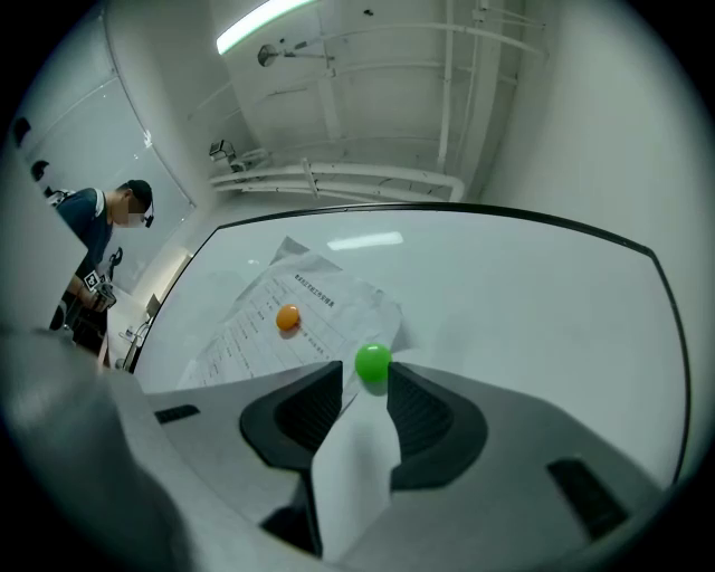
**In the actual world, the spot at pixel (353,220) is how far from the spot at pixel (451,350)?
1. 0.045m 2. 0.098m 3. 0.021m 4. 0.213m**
4

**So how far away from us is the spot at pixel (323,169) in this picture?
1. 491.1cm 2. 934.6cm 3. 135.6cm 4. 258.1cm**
3

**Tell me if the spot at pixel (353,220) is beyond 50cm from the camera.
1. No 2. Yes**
1

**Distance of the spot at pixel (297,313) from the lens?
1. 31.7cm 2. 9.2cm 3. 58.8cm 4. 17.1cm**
4

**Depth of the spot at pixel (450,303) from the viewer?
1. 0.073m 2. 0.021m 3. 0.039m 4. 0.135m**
4

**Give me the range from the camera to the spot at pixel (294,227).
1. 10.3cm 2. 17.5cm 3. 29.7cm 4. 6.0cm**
3

